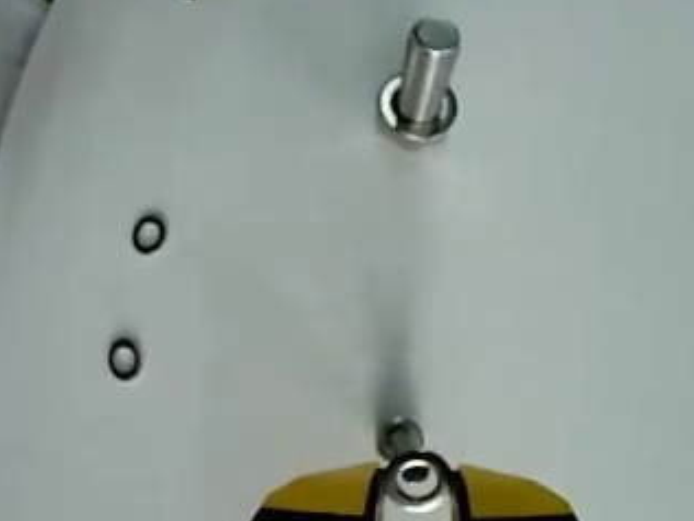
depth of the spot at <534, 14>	23 centimeters
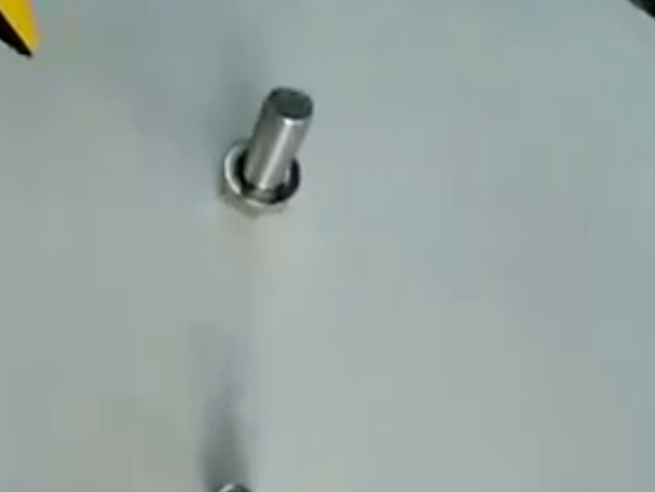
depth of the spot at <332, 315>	22 centimeters
